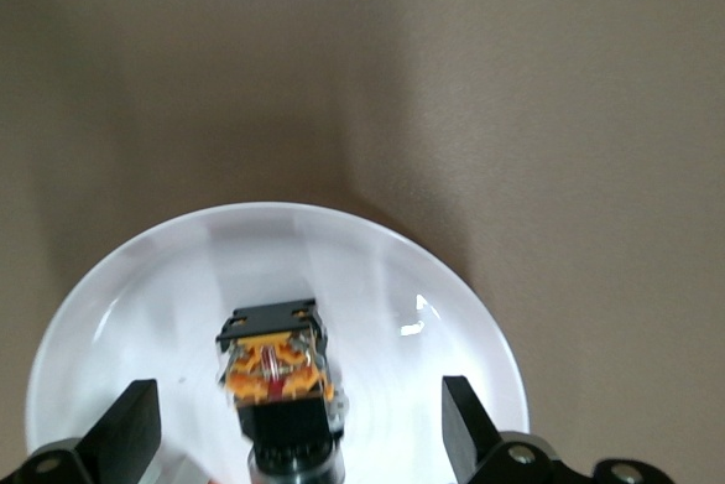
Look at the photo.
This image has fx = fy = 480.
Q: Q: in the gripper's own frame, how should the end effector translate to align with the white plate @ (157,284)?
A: 5.4 centimeters left, then 3.1 centimeters up
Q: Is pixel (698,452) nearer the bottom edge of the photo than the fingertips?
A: yes
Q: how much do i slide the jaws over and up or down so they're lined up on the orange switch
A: 0.7 centimeters left, then 0.9 centimeters up
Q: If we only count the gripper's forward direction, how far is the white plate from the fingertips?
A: 1.9 centimeters
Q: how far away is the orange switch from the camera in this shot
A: 15.7 centimeters
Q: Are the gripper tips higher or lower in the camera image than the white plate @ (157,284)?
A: lower
